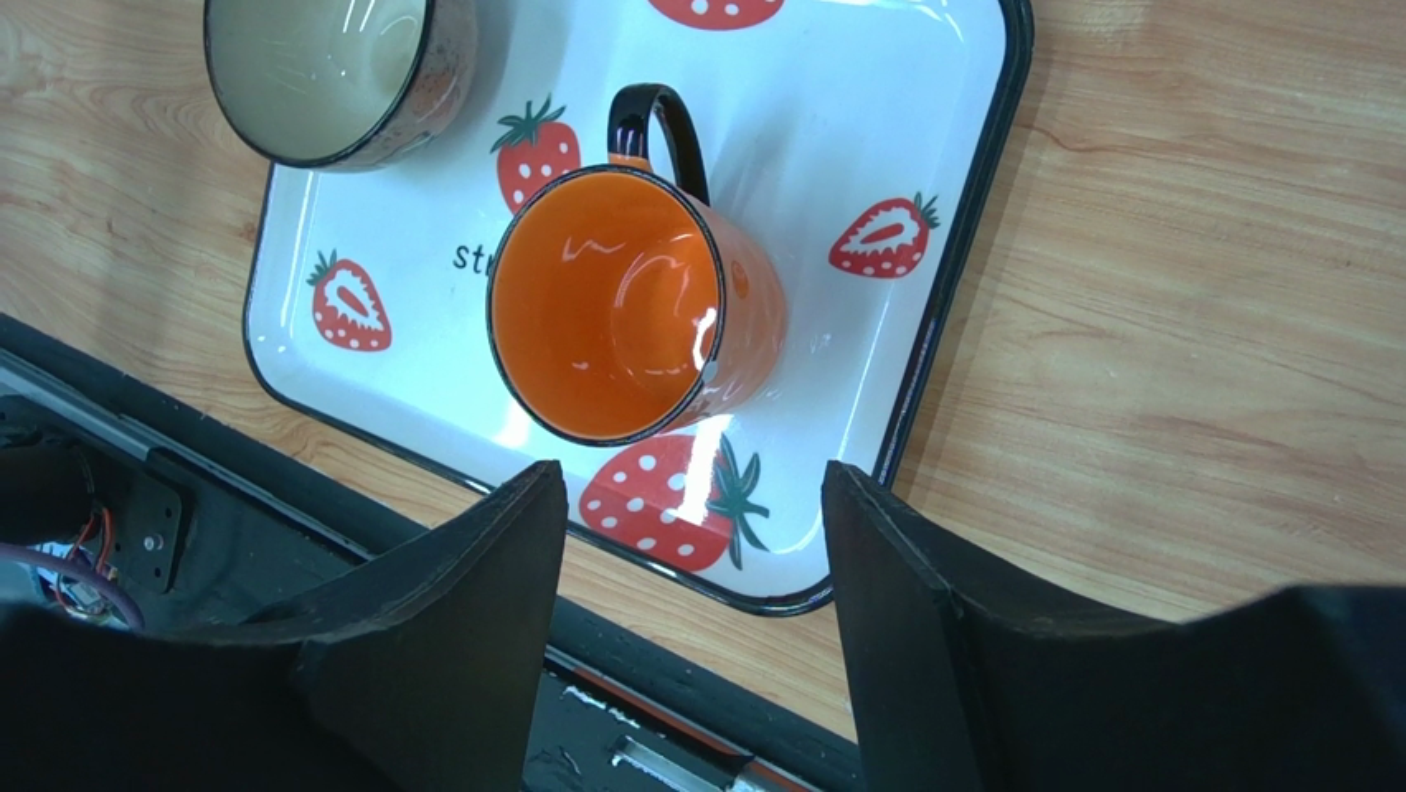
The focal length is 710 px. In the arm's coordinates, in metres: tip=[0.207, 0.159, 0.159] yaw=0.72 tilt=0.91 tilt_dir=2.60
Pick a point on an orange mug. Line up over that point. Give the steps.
Orange mug: at (637, 301)
Spot straight below the gripper: (829, 423)
Offset right in the picture ≈ -0.081 m
Offset up in the picture ≈ 0.051 m
Picture right, in the arm's axes = (cos(yaw), sin(yaw)) = (cos(0.72), sin(0.72)) = (0.752, 0.659)
Picture up, in the arm's axes = (-sin(yaw), cos(yaw)) = (-0.659, 0.752)
Move = offset right × picture right + offset up × picture up = -0.081 × (0.752, 0.659) + 0.051 × (-0.659, 0.752) = (-0.095, -0.015) m
New position = tip + move = (0.207, 0.159) + (-0.095, -0.015) = (0.112, 0.144) m
Distance to move = √((-0.095)² + (-0.015)²) = 0.096 m
Lined up already (within 0.02 m)? 0.096 ≥ 0.02, so no
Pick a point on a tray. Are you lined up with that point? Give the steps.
Tray: at (852, 98)
Spot straight below the gripper: (829, 423)
Offset right in the picture ≈ 0.009 m
Offset up in the picture ≈ 0.129 m
Picture right, in the arm's axes = (cos(yaw), sin(yaw)) = (cos(0.72), sin(0.72)) = (0.752, 0.659)
Picture up, in the arm's axes = (-sin(yaw), cos(yaw)) = (-0.659, 0.752)
Move = offset right × picture right + offset up × picture up = 0.009 × (0.752, 0.659) + 0.129 × (-0.659, 0.752) = (-0.078, 0.103) m
New position = tip + move = (0.207, 0.159) + (-0.078, 0.103) = (0.129, 0.262) m
Distance to move = √((-0.078)² + 0.103²) = 0.129 m
Lined up (within 0.02 m)? 0.129 ≥ 0.02, so no
